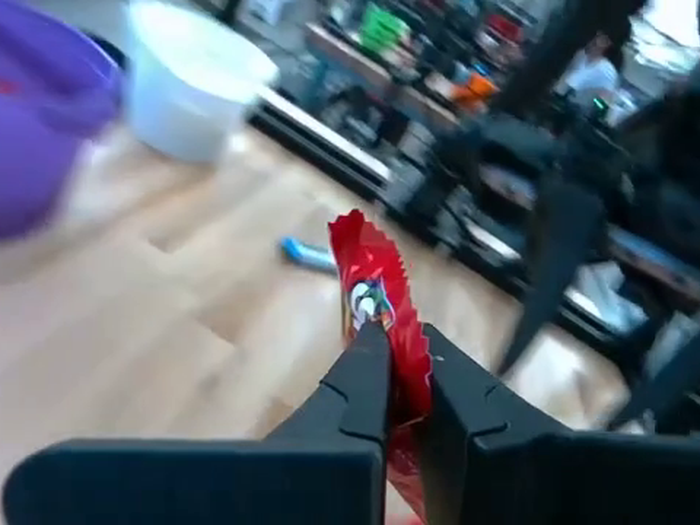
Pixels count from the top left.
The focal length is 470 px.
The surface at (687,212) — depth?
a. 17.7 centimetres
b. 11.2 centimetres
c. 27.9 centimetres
a. 17.7 centimetres
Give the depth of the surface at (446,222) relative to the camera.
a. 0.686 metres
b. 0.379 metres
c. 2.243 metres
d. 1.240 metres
a. 0.686 metres
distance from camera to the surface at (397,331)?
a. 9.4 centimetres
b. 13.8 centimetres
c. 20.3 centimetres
a. 9.4 centimetres
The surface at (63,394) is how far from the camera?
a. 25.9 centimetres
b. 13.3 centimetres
a. 25.9 centimetres
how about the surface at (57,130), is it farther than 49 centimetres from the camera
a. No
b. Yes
a. No
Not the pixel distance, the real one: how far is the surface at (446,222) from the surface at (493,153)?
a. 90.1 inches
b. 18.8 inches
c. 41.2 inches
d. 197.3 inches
b. 18.8 inches
